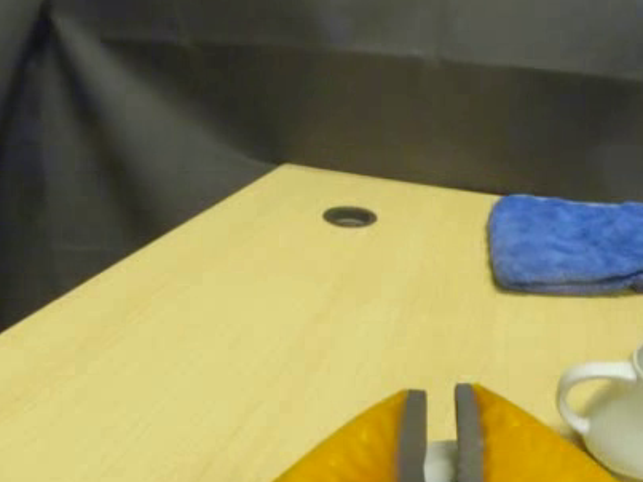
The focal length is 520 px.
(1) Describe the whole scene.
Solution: A light wooden table with a dark round hole near its far edge stands in front of dark draped fabric. A folded blue cloth lies on the right, with a white, handled vessel partly in view nearer the camera. Orange gripper fingers with grey tips reach in from the bottom, near a small white object.
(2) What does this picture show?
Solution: It shows a robot gripper's view of a mostly bare light wooden table with a folded blue cloth and a partly visible white vessel with a handle.
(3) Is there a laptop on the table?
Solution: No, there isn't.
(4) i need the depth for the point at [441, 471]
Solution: around 0.10 meters
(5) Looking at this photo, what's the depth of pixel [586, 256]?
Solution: around 0.38 meters
